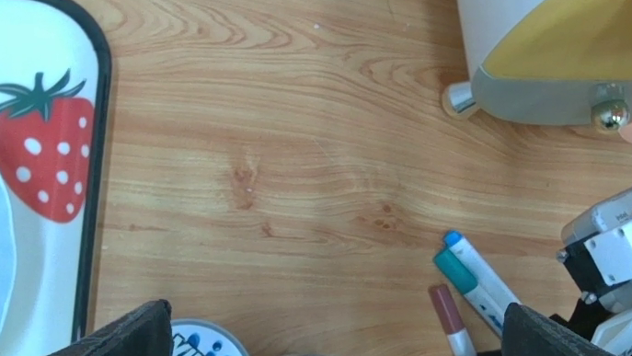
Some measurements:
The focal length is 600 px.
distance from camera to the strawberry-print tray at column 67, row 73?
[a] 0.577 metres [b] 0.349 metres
b
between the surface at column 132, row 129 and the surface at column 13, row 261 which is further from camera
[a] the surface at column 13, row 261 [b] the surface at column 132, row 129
b
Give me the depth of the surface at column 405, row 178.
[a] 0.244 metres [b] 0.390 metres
b
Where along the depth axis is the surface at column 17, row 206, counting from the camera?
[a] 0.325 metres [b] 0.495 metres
a
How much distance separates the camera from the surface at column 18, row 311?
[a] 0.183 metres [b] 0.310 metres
b
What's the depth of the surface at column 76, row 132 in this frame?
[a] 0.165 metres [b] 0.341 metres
b
